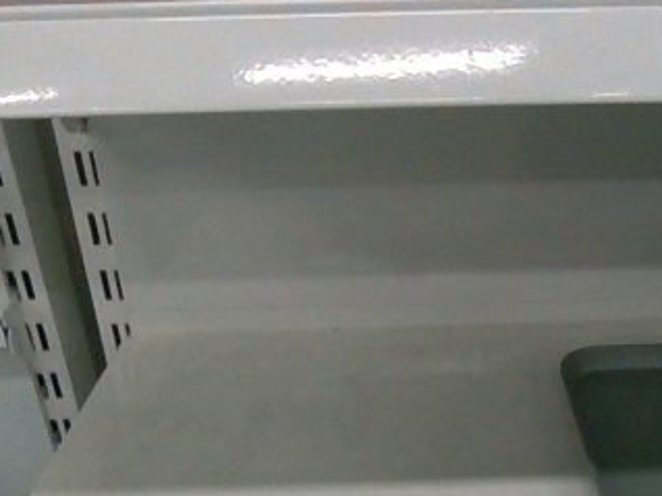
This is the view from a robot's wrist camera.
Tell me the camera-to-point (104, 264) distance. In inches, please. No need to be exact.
27 inches
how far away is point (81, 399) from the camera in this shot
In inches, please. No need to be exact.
30 inches
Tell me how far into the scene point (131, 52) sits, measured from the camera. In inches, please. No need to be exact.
10 inches
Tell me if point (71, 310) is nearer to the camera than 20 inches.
no
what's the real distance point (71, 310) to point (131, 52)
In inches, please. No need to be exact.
20 inches
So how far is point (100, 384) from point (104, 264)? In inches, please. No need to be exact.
4 inches
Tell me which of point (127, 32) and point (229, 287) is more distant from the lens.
point (229, 287)
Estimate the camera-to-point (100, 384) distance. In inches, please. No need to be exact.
25 inches
